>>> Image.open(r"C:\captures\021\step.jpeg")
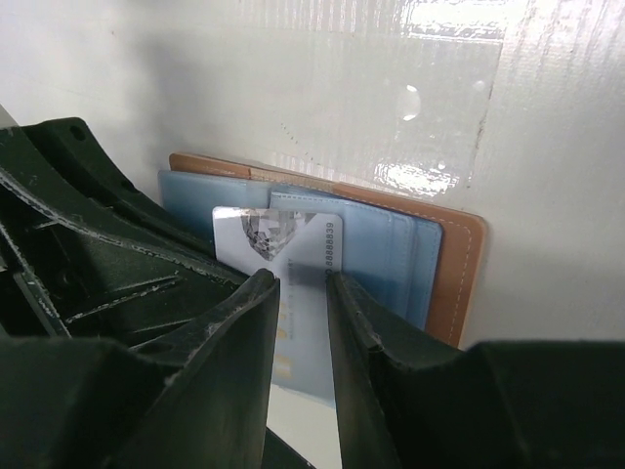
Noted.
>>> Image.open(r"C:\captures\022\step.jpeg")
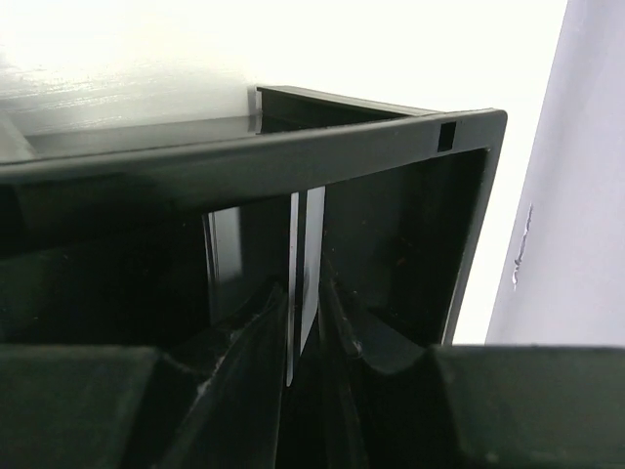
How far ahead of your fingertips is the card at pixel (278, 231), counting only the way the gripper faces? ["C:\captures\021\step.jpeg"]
~2 cm
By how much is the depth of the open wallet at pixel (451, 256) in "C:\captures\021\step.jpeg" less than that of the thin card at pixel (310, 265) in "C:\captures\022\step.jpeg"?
4 cm
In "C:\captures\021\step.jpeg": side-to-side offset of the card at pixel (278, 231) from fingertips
left: 1 cm
